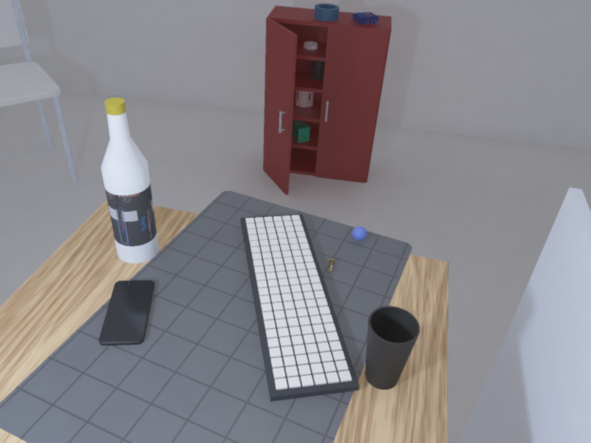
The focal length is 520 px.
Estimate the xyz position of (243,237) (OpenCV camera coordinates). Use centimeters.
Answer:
(-10.3, 3.2, 103.2)

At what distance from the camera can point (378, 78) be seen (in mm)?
2311

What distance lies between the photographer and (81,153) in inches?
107.25

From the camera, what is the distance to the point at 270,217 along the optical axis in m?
1.071

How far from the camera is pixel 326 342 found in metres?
0.809

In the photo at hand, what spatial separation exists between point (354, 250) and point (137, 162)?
0.441 m

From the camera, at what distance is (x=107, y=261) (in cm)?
96.1

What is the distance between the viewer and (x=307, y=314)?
0.855m

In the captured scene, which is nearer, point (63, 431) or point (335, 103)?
point (63, 431)

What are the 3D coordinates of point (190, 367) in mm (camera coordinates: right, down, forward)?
(-157, 219, 779)

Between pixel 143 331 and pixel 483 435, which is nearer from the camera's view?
pixel 143 331

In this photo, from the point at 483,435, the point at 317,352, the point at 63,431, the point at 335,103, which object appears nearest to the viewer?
the point at 63,431

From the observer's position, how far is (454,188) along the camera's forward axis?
264.1 cm

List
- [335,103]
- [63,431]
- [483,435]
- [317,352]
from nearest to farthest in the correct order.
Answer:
[63,431]
[317,352]
[483,435]
[335,103]

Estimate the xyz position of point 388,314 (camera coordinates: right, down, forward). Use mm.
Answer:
(135, 135, 753)

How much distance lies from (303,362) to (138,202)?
0.389 meters

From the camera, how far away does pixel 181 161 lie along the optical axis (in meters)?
2.713

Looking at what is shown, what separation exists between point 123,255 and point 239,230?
0.232 metres

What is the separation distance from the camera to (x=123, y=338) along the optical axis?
0.805 metres

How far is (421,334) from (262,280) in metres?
0.284

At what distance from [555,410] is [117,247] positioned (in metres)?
0.768

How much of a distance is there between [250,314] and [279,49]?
5.214 ft
